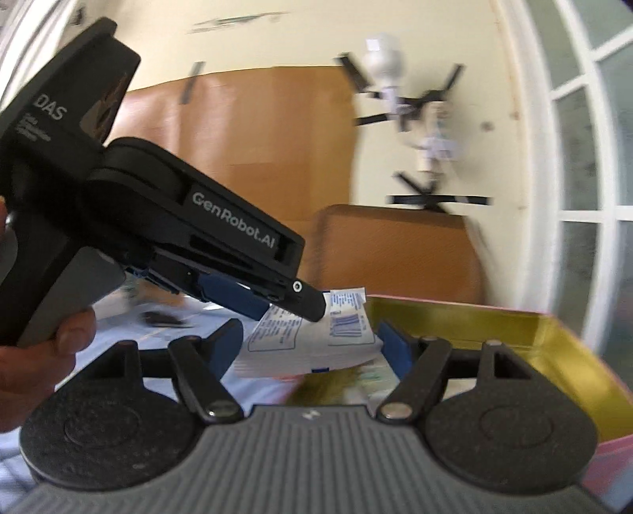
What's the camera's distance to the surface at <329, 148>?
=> That's 59.2 cm.
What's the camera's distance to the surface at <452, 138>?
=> That's 56.3 cm.
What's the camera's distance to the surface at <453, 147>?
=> That's 51.1 cm.
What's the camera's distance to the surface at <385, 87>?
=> That's 48.2 cm.
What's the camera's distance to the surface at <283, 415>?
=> That's 5.5 cm.
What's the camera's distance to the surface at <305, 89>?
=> That's 58.2 cm.
